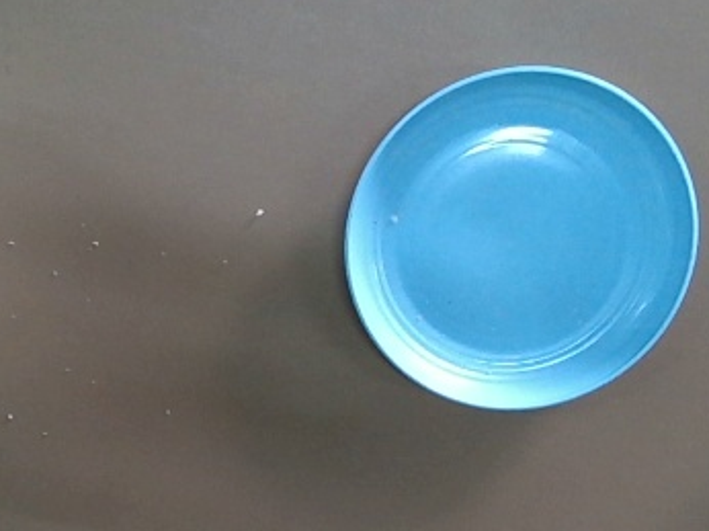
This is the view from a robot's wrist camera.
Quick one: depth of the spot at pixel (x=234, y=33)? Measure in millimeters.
It's roughly 461 millimeters from the lens.
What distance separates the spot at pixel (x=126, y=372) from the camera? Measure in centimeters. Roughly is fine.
It's 50 centimeters away.
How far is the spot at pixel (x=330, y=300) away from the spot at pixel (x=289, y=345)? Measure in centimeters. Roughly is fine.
I'd say 4 centimeters.
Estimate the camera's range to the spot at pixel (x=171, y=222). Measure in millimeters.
Its depth is about 480 millimeters.
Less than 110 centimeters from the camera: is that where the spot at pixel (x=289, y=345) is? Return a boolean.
True
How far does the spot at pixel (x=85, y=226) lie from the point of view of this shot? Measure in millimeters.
It's 478 millimeters away.
